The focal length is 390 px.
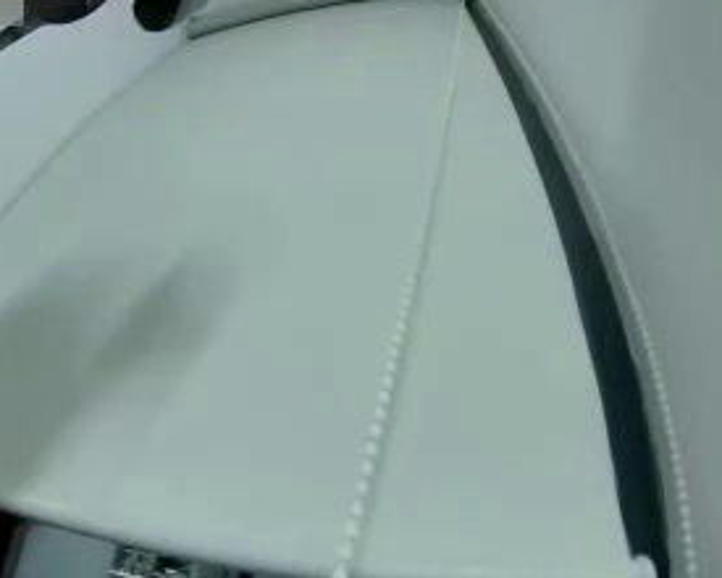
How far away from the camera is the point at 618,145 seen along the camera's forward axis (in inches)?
10.39

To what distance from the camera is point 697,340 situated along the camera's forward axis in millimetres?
166

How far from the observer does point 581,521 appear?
147 mm

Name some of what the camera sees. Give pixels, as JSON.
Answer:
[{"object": "bead chain", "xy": [387, 392]}, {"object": "roller blind", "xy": [279, 300]}, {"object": "bottom rail", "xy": [279, 566]}]

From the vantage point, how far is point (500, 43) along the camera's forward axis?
62.6 centimetres

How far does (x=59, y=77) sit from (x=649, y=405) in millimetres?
958

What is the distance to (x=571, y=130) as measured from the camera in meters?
0.36

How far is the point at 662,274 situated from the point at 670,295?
15 mm

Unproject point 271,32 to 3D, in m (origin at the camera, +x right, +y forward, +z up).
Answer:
(-0.189, 0.852, 0.586)

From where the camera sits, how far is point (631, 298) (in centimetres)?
24.0

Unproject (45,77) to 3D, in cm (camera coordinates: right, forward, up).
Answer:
(-54.4, 58.4, 41.4)

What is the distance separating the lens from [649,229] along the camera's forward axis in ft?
0.73

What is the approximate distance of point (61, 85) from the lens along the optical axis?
62.3 centimetres

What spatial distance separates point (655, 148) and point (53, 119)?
852 mm

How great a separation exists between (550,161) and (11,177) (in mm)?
752
